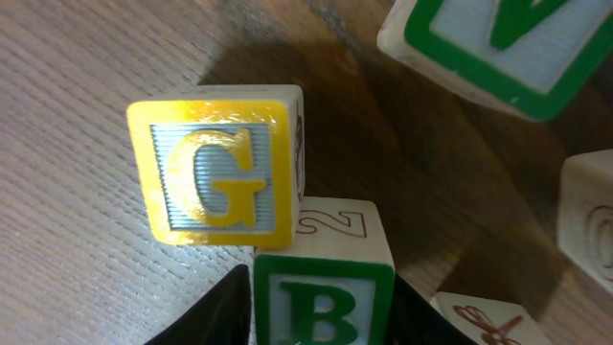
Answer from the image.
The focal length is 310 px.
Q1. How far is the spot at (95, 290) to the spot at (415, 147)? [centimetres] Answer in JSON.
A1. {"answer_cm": 12.2}

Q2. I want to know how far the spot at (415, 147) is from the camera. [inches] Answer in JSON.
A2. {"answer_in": 3.4}

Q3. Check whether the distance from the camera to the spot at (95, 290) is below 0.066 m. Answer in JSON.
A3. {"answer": false}

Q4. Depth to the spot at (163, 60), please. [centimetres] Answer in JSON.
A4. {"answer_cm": 8.3}

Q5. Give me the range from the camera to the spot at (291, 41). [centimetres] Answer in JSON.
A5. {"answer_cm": 8.0}

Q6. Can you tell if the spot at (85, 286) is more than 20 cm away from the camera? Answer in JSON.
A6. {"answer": false}

